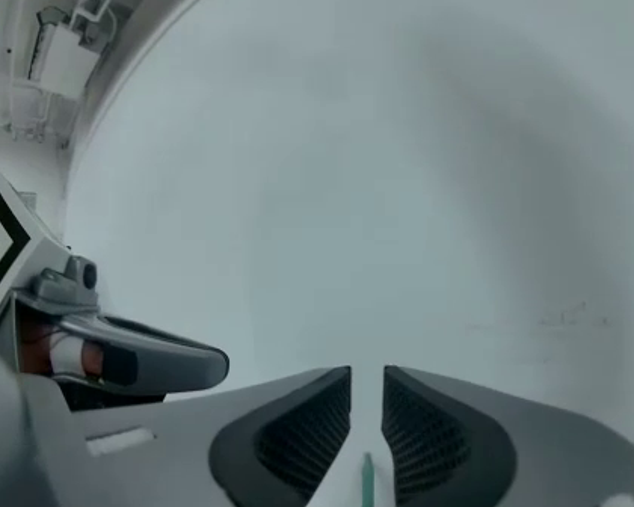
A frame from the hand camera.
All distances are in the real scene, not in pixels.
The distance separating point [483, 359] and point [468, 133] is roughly 28.4cm.
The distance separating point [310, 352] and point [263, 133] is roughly 36.4cm.
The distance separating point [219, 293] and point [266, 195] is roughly 20.4cm.
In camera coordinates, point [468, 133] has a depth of 21.9cm.
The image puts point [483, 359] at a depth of 21.2cm.
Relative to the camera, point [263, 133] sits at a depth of 37.5cm.
